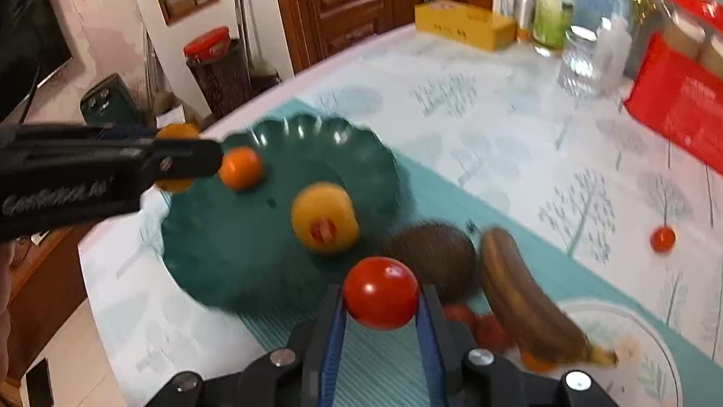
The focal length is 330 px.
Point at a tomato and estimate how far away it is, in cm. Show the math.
Pixel: (380, 288)
Opposite edges: (372, 327), (389, 258)
Apparent size = √((389 − 372)² + (327 − 258)²) = 71 px
True size ≈ 2.6 cm
Depth = focal length × true size / apparent size = 330 × 2.6 / 71 = 12.1 cm
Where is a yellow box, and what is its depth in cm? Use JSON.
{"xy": [475, 26], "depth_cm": 50.4}
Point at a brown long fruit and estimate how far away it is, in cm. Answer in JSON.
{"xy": [529, 315], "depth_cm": 16.8}
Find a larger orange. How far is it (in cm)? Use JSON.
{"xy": [243, 170], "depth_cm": 30.6}
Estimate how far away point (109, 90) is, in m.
0.91
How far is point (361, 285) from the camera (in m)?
0.11
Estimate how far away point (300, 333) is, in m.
0.10
